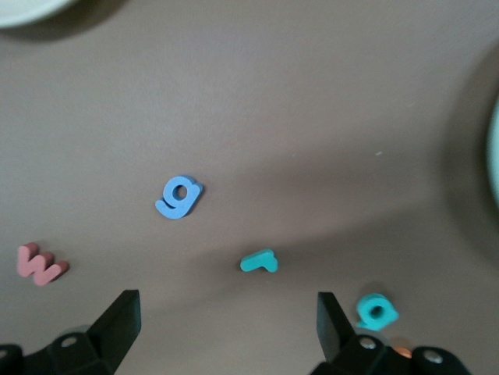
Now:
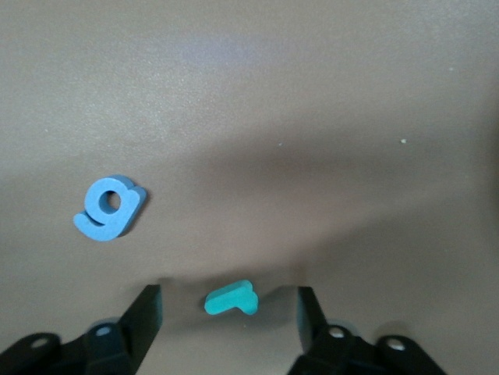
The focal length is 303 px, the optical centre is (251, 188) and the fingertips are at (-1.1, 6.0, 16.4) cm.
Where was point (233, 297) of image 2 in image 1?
[260, 259]
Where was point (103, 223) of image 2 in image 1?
[174, 206]
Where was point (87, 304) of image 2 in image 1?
[159, 264]
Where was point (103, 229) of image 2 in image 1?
[174, 210]
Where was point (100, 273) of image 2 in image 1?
[169, 242]
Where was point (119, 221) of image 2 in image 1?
[185, 205]
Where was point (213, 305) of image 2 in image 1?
[246, 264]
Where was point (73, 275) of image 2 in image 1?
[151, 243]
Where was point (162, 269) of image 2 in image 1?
[211, 240]
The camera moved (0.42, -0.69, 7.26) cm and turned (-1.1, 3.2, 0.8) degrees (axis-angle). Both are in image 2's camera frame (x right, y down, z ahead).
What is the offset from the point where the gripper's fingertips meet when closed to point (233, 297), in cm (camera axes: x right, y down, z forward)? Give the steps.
Match in image 1: (260, 259)
Lens distortion: small
With the camera's turn undone = (260, 259) rotated by (1.1, -3.2, -0.8) degrees = (244, 253)
Disparity in y = 253 - 297 = -44 px
Pixels from centre = 253 - 188 = 65 px
Depth = (focal length * move down - pixels from centre * move ahead) / disparity = (303 * (-0.69) - 65 * 7.26) / (-44) = (-209.07 - 471.9) / (-44) = -680.97 / (-44) = 15.5 cm
Right of the camera = (x - centre x) * depth / focal length = (233 - 251) * 15.5 / 303 = -0.9 cm
Down from the camera = (y - centre y) * depth / focal length = (297 - 188) * 15.5 / 303 = 5.6 cm
Offset = (right, down, depth) - fingertips = (-0.9, 5.6, 15.5) - (-1.1, 6.0, 16.4) = (0.2, -0.4, -0.9) cm
If I closed now, would that point be between the fingertips? yes
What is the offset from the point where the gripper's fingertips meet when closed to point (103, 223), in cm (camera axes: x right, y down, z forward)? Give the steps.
Match in image 1: (174, 206)
Lens distortion: small
With the camera's turn undone = (174, 206) rotated by (1.1, -3.2, -0.8) degrees = (156, 202)
Disparity in x = 156 - 103 = 53 px
Pixels from centre = 156 - 251 = -95 px
Depth = (focal length * move right - pixels from centre * move ahead) / disparity = (303 * 0.42 - (-95) * 7.26) / 53 = (127.26 - (-689.7)) / 53 = 816.96 / 53 = 15.4 cm
Right of the camera = (x - centre x) * depth / focal length = (103 - 251) * 15.4 / 303 = -7.5 cm
Down from the camera = (y - centre y) * depth / focal length = (223 - 188) * 15.4 / 303 = 1.8 cm
Offset = (right, down, depth) - fingertips = (-7.5, 1.8, 15.4) - (-1.1, 6.0, 16.4) = (-6.4, -4.2, -1.0) cm
If I closed now, would that point be between the fingertips? no
